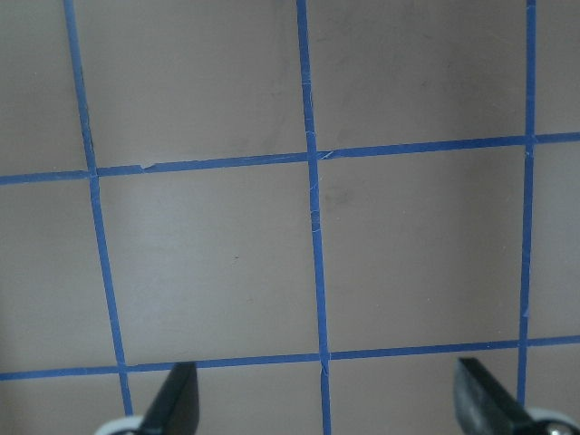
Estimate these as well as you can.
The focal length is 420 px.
* **true distance point x=406, y=194 to point x=146, y=164:** 29.3 cm
* **point x=410, y=198 z-depth:** 47.4 cm
* **distance from camera to point x=256, y=391:** 51.9 cm
* **point x=88, y=151 observed depth:** 46.8 cm
* **point x=59, y=380 distance from viewpoint:** 51.9 cm
* **point x=146, y=164 camera distance:** 47.0 cm
* **point x=339, y=248 z-depth:** 48.5 cm
* **camera depth of point x=406, y=194:** 47.3 cm
